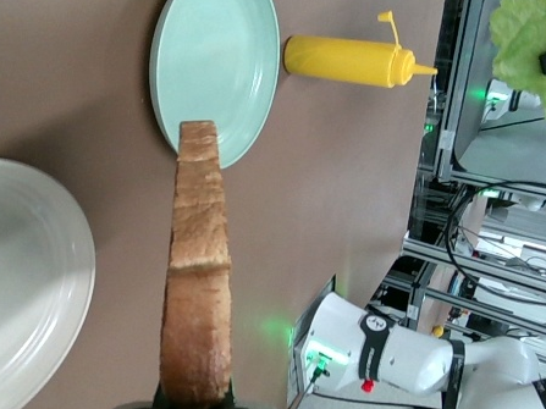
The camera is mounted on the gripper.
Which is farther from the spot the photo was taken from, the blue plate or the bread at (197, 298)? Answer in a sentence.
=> My answer is the blue plate.
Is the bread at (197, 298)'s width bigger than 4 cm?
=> No.
